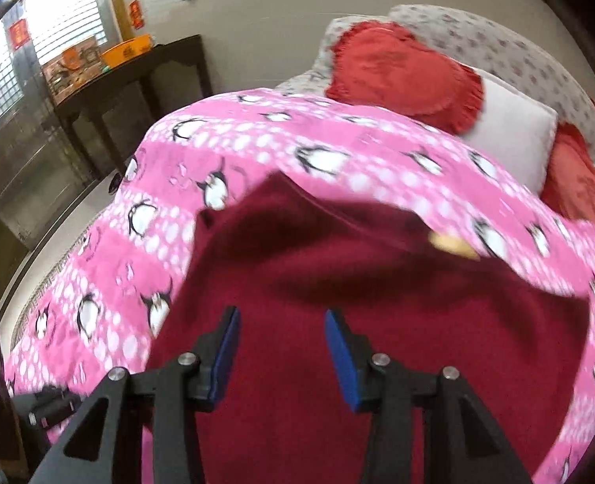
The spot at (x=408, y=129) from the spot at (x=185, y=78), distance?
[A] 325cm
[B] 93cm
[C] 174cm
C
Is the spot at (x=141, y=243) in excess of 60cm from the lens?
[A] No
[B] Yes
A
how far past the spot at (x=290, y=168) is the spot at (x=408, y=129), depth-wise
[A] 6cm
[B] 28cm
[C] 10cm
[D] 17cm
A
